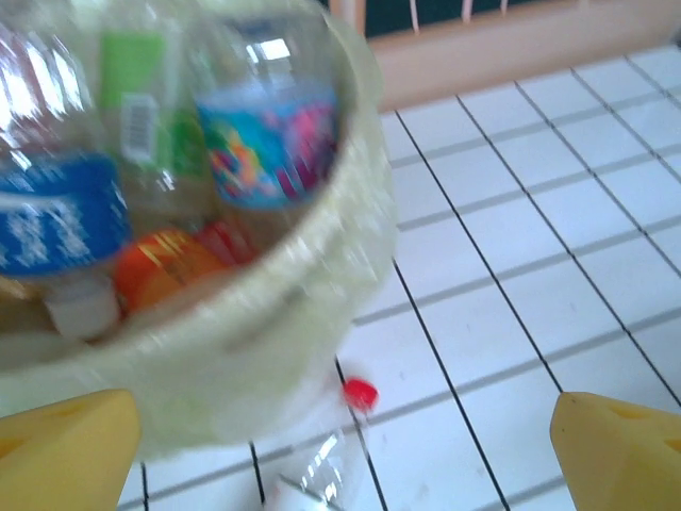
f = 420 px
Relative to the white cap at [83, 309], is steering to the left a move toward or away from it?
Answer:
Toward.
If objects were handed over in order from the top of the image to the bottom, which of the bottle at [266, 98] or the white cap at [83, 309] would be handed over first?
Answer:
The bottle.
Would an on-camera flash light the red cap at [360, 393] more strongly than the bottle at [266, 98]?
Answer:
No.
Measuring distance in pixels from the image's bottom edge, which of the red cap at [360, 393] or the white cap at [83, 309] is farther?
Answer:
The white cap.
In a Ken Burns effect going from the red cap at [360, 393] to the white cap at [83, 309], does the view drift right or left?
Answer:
Left.
